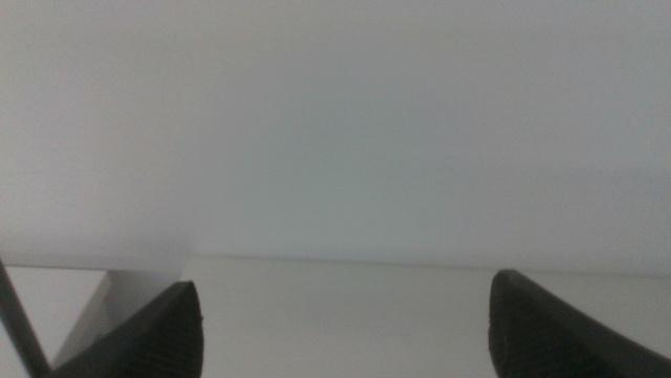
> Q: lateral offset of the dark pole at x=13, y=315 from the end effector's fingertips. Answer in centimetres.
left 27.0cm
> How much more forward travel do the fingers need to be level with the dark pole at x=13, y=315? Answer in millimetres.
about 229mm
